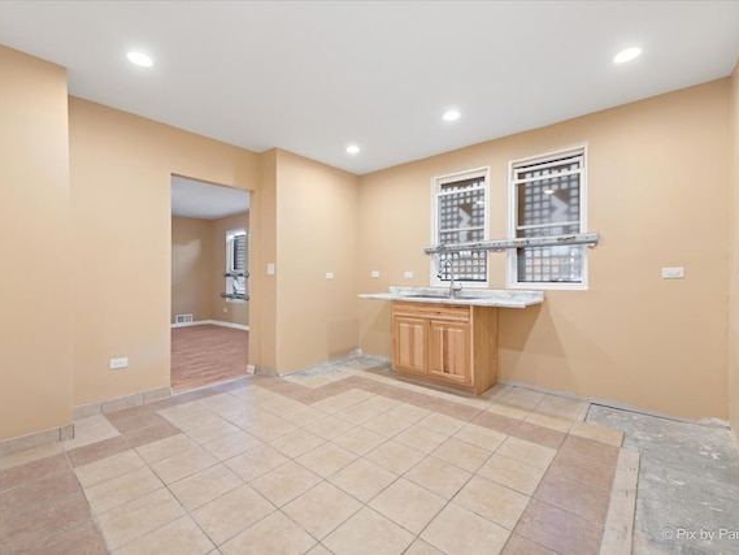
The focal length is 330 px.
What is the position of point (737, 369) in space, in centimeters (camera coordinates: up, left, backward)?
(-70, -280, -257)

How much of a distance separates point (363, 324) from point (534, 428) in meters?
3.00

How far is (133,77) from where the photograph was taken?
2.77m

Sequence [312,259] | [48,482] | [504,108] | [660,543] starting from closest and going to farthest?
[660,543] < [48,482] < [504,108] < [312,259]

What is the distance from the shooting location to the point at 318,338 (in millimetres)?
4788

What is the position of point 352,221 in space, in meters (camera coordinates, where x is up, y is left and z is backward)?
(0.90, 0.28, -5.40)

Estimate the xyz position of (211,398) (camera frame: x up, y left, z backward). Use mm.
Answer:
(-1281, 1684, -3536)

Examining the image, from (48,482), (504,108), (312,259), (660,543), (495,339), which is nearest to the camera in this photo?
(660,543)

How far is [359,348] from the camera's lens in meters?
5.43

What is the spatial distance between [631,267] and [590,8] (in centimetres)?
223

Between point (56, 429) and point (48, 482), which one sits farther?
point (56, 429)

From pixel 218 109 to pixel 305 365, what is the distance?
3.21m

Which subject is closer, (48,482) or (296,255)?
(48,482)

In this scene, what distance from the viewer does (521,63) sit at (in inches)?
103

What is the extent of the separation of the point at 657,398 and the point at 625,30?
301 cm

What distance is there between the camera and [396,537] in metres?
1.67

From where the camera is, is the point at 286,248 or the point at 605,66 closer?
the point at 605,66

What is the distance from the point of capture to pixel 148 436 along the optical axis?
2.71 metres

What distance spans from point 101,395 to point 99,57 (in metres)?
2.91

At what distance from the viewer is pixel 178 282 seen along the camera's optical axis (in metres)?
8.59

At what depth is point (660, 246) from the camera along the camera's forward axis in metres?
3.06

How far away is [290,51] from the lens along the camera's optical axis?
2471mm

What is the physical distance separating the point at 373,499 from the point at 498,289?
2.83 meters
